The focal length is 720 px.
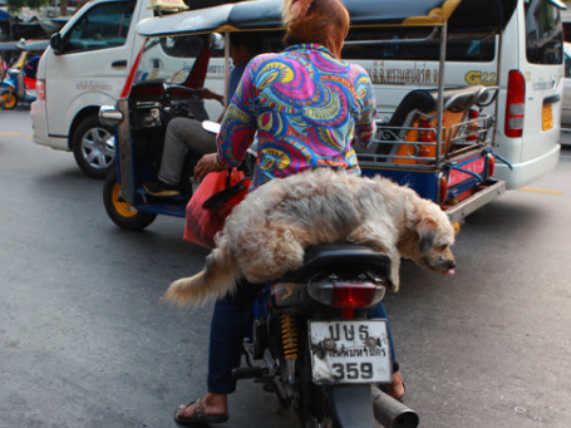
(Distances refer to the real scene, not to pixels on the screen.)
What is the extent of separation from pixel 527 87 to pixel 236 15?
2.80 meters

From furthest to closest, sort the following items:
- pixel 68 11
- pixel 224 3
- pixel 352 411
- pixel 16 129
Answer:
pixel 68 11 > pixel 16 129 > pixel 224 3 > pixel 352 411

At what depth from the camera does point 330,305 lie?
2375 mm

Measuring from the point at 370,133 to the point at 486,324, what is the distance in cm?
185

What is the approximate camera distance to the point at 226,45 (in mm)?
5129

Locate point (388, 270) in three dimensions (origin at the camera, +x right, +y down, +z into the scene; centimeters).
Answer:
(33, 18, 242)

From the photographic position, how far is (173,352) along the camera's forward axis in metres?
3.77

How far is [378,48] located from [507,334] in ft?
11.1

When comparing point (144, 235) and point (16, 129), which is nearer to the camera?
point (144, 235)

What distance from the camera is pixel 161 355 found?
3.71 meters

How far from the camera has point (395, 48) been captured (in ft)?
22.0

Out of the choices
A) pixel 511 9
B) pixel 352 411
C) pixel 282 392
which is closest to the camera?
pixel 352 411

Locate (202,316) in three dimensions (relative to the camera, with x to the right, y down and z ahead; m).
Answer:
(-0.49, 0.61, 4.28)

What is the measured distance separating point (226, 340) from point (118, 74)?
5618 millimetres

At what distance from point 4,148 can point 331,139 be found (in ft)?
28.6

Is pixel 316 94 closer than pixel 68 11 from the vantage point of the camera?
Yes

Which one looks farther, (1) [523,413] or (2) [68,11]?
(2) [68,11]

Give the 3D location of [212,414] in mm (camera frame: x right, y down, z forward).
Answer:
(-299, 818, 2967)

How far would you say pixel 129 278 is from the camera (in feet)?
16.1

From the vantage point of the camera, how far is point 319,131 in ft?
8.72

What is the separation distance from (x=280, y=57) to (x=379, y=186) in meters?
0.61

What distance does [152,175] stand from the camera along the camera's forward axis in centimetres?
582

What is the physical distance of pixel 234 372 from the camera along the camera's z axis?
298cm
